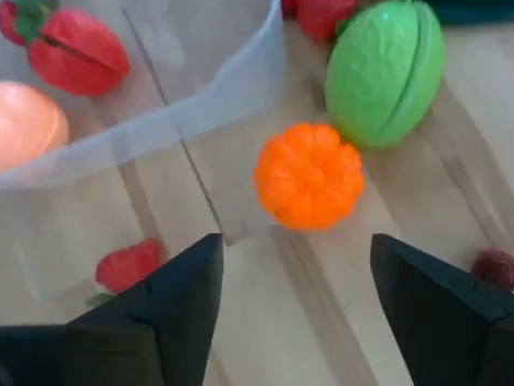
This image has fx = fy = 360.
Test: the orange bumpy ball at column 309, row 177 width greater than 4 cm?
yes

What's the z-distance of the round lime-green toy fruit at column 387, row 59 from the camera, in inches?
5.8

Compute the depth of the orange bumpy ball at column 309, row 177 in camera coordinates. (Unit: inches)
6.2

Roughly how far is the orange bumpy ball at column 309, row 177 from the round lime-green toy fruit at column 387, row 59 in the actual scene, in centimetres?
5.9

